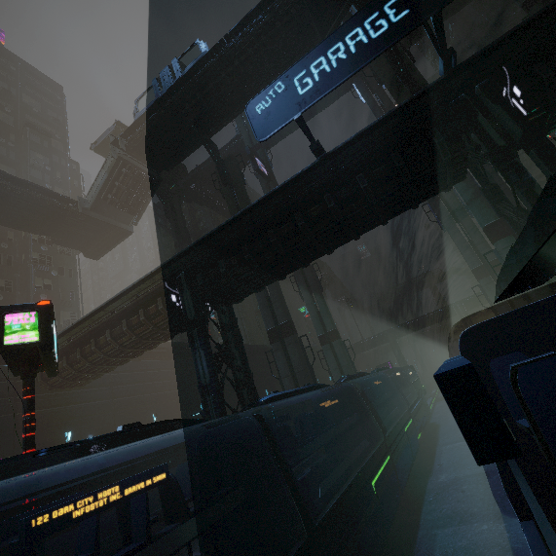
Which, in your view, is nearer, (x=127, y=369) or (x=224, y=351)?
(x=224, y=351)

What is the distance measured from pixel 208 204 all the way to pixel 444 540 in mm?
53959

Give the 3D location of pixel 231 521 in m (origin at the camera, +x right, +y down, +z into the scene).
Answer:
(-1.09, 5.66, 7.26)

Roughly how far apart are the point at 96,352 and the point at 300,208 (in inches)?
532

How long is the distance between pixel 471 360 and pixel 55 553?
2317 centimetres

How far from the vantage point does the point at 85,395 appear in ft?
69.7

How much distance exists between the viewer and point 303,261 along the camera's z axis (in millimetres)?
14055

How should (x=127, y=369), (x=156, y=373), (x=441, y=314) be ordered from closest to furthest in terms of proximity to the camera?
(x=127, y=369) → (x=156, y=373) → (x=441, y=314)

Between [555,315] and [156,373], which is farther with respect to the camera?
[156,373]

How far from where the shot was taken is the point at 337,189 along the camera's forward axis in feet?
39.1

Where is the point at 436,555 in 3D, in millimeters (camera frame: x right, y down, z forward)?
(5157, 9019, 10162)

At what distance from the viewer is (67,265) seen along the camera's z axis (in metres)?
37.3

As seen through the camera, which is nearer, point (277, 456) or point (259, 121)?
point (277, 456)

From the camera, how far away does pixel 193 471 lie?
84.1ft

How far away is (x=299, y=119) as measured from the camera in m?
10.3

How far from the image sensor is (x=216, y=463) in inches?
262

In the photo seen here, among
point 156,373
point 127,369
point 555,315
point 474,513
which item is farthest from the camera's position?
point 156,373

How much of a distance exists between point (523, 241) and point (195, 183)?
5250 centimetres

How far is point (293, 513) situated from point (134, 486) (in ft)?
12.7

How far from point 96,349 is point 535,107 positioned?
69.6 ft

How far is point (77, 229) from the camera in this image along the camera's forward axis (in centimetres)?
3037

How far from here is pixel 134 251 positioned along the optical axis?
261 ft

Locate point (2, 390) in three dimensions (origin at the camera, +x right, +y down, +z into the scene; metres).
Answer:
(-15.62, 6.39, 17.64)
